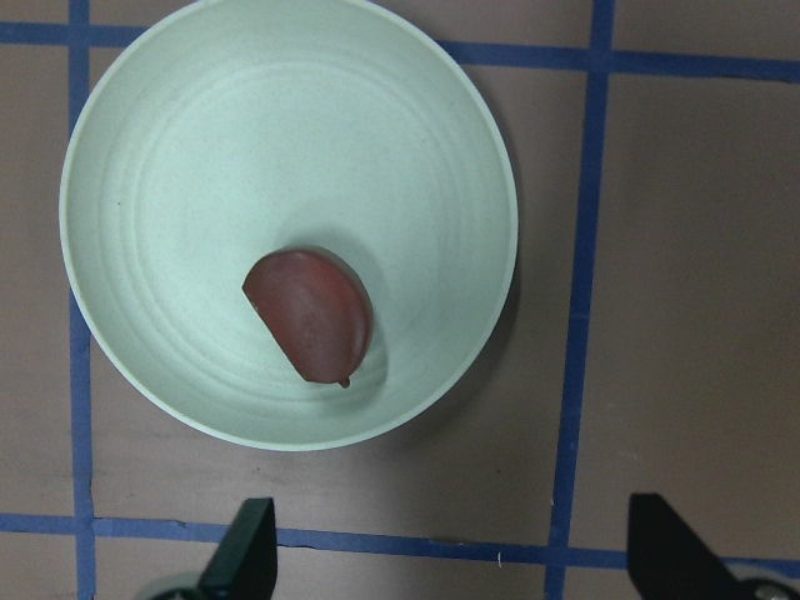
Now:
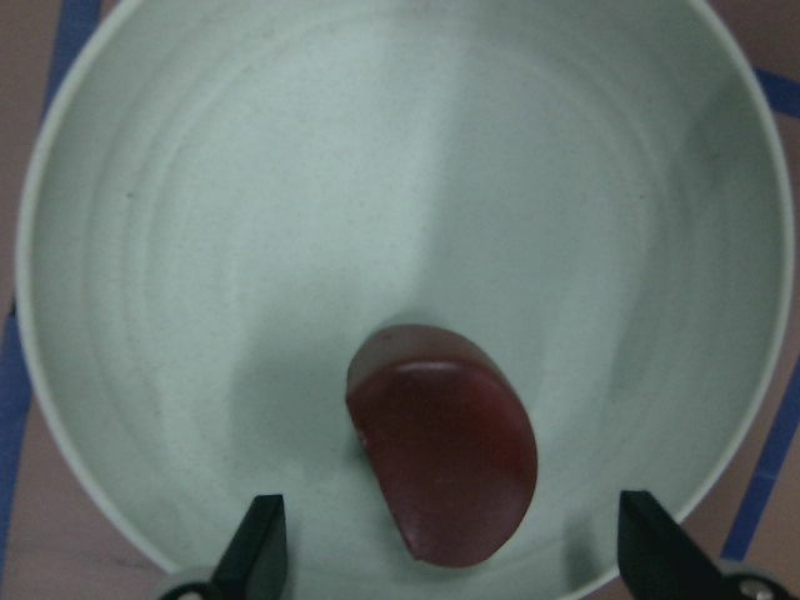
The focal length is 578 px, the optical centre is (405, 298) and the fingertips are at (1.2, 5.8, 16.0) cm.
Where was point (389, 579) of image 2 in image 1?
[316, 417]
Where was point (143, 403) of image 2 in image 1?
[148, 324]
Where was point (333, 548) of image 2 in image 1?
[277, 401]
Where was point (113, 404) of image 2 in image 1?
[129, 324]
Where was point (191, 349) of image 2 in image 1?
[172, 290]
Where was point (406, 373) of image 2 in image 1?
[268, 263]
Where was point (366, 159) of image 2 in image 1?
[247, 155]
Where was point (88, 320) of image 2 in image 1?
[107, 277]
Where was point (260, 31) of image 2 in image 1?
[170, 97]
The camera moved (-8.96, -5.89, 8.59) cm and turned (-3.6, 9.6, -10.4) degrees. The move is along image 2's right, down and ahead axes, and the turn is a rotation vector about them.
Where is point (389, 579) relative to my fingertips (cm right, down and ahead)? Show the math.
Same point in image 1: (316, 417)
Lens distortion: small
Corrected for the turn = (316, 417) rotated by (3.6, -9.6, 10.4) degrees = (197, 357)
Disparity in y = 357 - 579 = -222 px
Pixels from centre = 357 - 298 = 59 px
Depth = (focal length * move down - pixels from centre * move ahead) / disparity = (578 * (-5.89) - 59 * 8.59) / (-222) = (-3404.42 - 506.81) / (-222) = -3911.23 / (-222) = 17.6 cm
Right of the camera = (x - centre x) * depth / focal length = (389 - 405) * 17.6 / 578 = -0.5 cm
Down from the camera = (y - centre y) * depth / focal length = (579 - 298) * 17.6 / 578 = 8.6 cm
From the fingertips = (right, down, depth) - fingertips = (-0.5, 8.6, 17.6) - (1.2, 5.8, 16.0) = (-1.7, 2.8, 1.6) cm
Between the fingers? no
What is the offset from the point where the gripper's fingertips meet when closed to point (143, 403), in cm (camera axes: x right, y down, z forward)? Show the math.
Same point in image 1: (148, 324)
Lens distortion: small
Corrected for the turn = (148, 324) rotated by (3.6, -9.6, 10.4) degrees = (24, 228)
Disparity in y = 228 - 403 = -175 px
Pixels from centre = 228 - 298 = -70 px
Depth = (focal length * move down - pixels from centre * move ahead) / disparity = (578 * (-5.89) - (-70) * 8.59) / (-175) = (-3404.42 - (-601.3)) / (-175) = -2803.12 / (-175) = 16.0 cm
Right of the camera = (x - centre x) * depth / focal length = (143 - 405) * 16.0 / 578 = -7.3 cm
Down from the camera = (y - centre y) * depth / focal length = (403 - 298) * 16.0 / 578 = 2.9 cm
From the fingertips = (right, down, depth) - fingertips = (-7.3, 2.9, 16.0) - (1.2, 5.8, 16.0) = (-8.5, -2.9, 0.0) cm
Between the fingers? no
